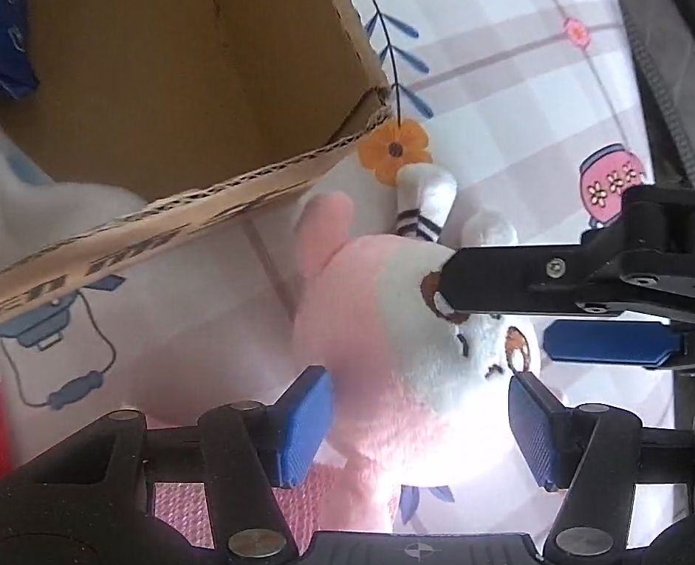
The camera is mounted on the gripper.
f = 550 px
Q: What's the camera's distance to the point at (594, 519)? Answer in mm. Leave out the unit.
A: 65
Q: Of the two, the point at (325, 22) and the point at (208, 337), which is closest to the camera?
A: point at (325, 22)
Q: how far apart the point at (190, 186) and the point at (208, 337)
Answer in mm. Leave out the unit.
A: 62
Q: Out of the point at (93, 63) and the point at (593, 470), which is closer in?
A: point at (593, 470)
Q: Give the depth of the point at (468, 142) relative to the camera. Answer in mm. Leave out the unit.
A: 258
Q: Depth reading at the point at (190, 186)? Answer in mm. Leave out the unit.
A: 222
